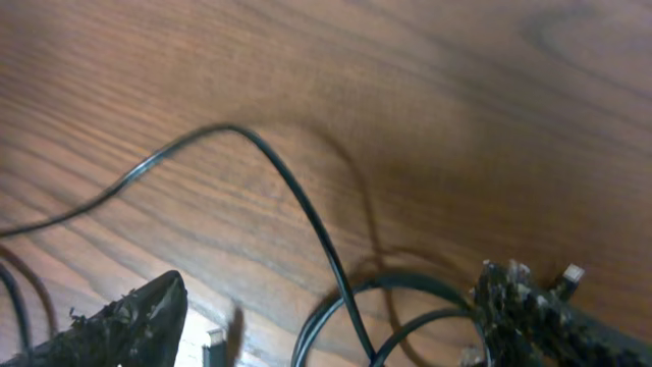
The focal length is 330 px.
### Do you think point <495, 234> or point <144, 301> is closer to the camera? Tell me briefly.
Point <144, 301>, by the look of it.

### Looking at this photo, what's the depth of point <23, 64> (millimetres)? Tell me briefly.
Approximately 222 mm.

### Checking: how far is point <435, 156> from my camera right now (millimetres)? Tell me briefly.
Somewhere near 210 mm.

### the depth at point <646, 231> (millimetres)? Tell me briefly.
It's about 200 mm away.

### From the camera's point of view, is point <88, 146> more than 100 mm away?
yes

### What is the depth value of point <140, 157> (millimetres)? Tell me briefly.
Close to 209 mm.

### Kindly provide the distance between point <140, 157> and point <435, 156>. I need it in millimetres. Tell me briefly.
Close to 188 mm.

